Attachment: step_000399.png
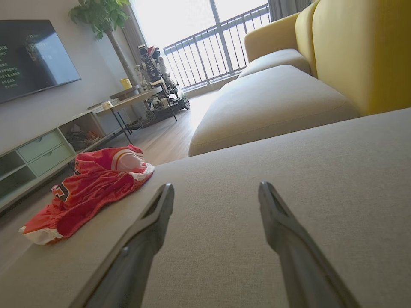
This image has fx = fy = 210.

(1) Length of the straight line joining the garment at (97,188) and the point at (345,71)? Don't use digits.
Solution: eighty-four centimetres
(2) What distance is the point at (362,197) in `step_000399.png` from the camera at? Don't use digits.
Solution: twenty-three centimetres
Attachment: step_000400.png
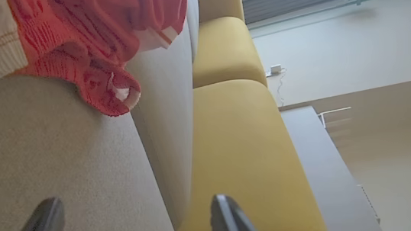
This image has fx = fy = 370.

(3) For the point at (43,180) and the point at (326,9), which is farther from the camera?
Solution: the point at (326,9)
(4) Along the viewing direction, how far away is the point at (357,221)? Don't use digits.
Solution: one hundred thirty-three centimetres
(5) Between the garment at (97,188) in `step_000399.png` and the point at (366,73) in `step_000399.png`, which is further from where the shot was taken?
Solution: the point at (366,73) in `step_000399.png`
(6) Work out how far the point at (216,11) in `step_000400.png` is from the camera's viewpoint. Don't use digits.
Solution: two hundred ninety-five centimetres
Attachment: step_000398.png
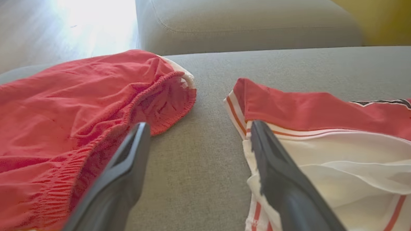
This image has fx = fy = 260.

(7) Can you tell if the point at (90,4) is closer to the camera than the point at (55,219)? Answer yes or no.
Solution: no
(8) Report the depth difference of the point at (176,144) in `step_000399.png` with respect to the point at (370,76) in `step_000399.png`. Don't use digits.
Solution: one hundred forty-two centimetres
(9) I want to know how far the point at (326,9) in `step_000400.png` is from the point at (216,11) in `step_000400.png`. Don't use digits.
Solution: one hundred twenty centimetres
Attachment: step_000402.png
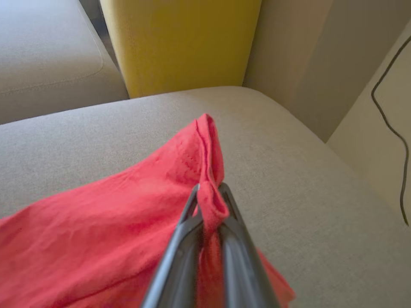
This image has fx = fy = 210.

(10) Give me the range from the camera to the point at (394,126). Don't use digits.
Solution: fifty-two centimetres
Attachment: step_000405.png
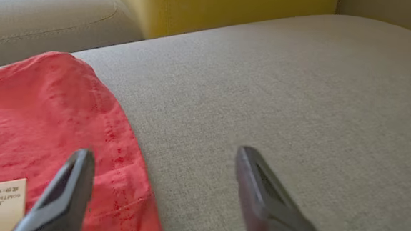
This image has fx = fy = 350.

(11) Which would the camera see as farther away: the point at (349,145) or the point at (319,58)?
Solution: the point at (319,58)
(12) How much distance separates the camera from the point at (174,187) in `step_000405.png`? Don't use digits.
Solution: nineteen centimetres
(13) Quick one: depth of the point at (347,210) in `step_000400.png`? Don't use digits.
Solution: one hundred thirty-nine centimetres
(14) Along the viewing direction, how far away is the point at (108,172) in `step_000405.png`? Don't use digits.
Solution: eighteen centimetres
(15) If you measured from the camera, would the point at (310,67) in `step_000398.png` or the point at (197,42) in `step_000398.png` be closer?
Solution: the point at (310,67) in `step_000398.png`
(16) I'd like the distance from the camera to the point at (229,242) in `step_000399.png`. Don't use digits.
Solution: twenty-five centimetres
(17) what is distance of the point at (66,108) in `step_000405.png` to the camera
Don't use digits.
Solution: twenty-two centimetres
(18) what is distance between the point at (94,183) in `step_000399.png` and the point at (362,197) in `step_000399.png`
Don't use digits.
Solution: forty-seven centimetres
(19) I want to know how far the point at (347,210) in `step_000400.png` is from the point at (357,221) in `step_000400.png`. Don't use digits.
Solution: six centimetres
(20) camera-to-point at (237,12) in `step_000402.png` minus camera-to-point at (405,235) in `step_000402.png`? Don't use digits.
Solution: twenty-three centimetres
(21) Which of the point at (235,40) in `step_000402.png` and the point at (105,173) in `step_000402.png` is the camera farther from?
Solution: the point at (235,40) in `step_000402.png`
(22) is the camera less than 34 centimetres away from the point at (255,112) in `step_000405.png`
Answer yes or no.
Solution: yes
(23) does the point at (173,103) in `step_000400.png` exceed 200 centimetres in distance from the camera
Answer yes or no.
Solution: no
